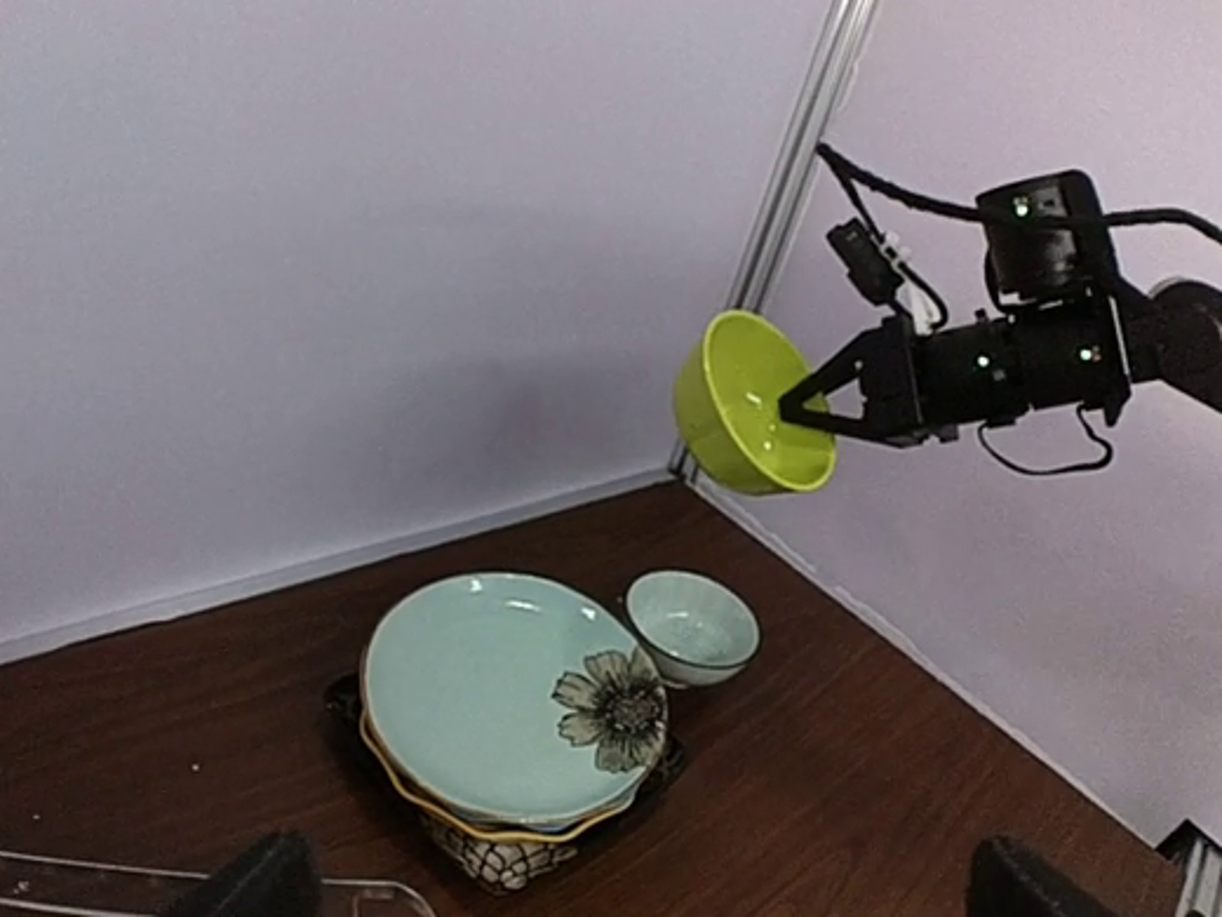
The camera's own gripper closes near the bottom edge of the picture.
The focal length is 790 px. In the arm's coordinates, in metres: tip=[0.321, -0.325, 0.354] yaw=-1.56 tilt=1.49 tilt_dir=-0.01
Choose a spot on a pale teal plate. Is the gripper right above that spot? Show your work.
Pale teal plate: pixel (487, 692)
Going straight down, the gripper lands: below the picture
Error right in the picture ~ -0.024 m
Error up in the picture ~ 0.306 m
Picture right, in the arm's axes = (cos(yaw), sin(yaw)) = (cos(-1.56), sin(-1.56)) = (0.011, -1.000)
Picture up, in the arm's axes = (-sin(yaw), cos(yaw)) = (1.000, 0.011)
Move = error right * picture right + error up * picture up = -0.024 * (0.011, -1.000) + 0.306 * (1.000, 0.011) = (0.306, 0.027) m
New position = tip + move = (0.321, -0.325) + (0.306, 0.027) = (0.627, -0.298) m
Length of the move = sqrt(0.306**2 + 0.027**2) = 0.307 m
Lined up (within 0.02 m)? 0.307 >= 0.02, so no
